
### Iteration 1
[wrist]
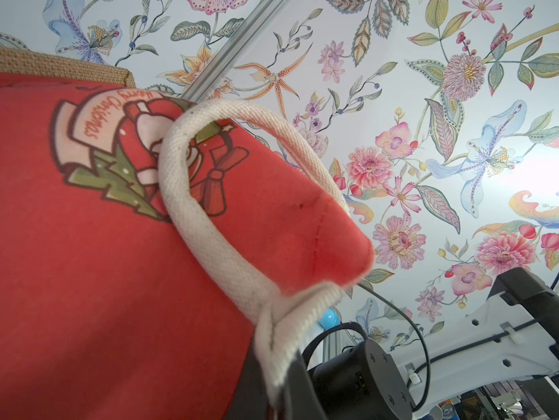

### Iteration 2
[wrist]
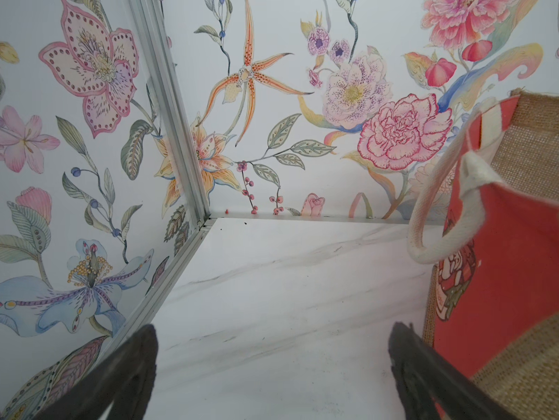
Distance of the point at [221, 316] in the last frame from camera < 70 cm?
Yep
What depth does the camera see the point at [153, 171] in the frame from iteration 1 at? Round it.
Approximately 12 cm
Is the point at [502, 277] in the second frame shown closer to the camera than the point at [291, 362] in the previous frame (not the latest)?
Nope
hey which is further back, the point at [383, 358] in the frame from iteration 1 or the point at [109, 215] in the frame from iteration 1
The point at [383, 358] in the frame from iteration 1
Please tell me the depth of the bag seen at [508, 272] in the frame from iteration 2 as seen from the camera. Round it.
Approximately 15 cm
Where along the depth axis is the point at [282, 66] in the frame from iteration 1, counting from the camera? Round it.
Approximately 65 cm
